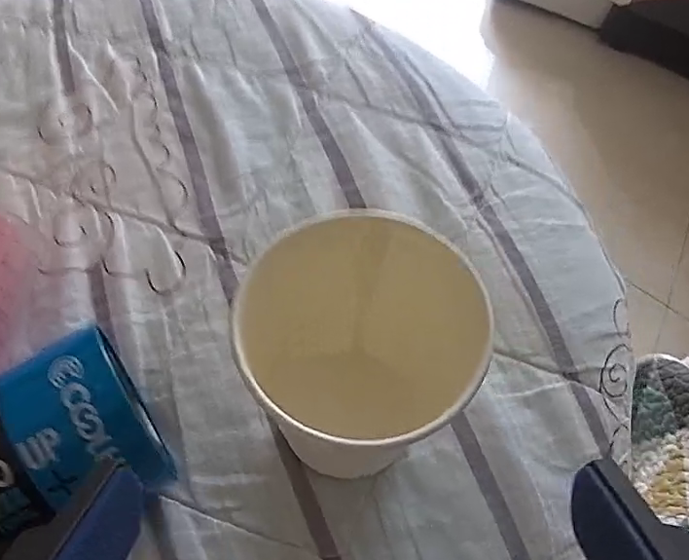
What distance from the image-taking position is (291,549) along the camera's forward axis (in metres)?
0.21

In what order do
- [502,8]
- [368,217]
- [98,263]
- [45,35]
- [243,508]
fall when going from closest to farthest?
[368,217] → [243,508] → [98,263] → [45,35] → [502,8]

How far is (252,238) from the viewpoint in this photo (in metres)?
0.27

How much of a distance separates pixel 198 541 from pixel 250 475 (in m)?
0.03

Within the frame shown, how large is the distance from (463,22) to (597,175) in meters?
0.56

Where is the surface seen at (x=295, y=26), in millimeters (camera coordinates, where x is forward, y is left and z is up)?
(344, 30, 155)

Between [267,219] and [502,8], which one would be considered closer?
[267,219]

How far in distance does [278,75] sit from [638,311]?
3.338 feet

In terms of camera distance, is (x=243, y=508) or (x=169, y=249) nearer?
(x=243, y=508)

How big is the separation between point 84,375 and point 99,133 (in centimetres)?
16.9

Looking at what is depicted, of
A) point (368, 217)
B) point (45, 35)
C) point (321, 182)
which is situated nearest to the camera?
point (368, 217)

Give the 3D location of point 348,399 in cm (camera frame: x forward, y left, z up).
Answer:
(23.5, -0.2, -4.7)

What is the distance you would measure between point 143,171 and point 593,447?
25.0cm

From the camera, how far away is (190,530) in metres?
0.21

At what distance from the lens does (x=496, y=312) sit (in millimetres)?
263

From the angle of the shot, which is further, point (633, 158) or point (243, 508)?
point (633, 158)

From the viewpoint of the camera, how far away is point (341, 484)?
0.736 feet

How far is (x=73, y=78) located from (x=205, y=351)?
194 millimetres

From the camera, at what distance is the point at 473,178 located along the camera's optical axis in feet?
0.97

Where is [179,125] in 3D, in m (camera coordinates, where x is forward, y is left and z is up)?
(0.303, 0.087, 0.082)

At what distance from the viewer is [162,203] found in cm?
27.9

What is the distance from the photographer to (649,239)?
3.918 feet

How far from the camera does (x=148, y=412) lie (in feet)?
0.77
